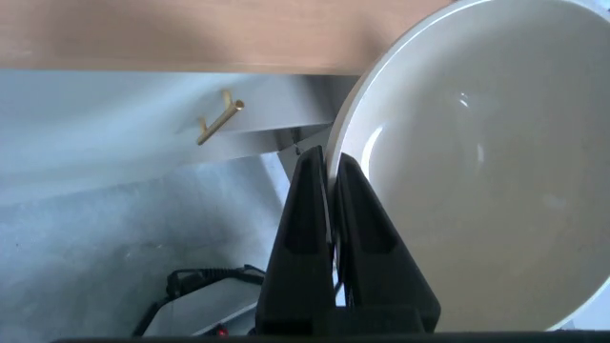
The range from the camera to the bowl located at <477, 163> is 17.0 cm.
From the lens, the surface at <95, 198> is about 76.7 cm away.
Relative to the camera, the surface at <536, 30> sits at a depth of 12.9 cm.
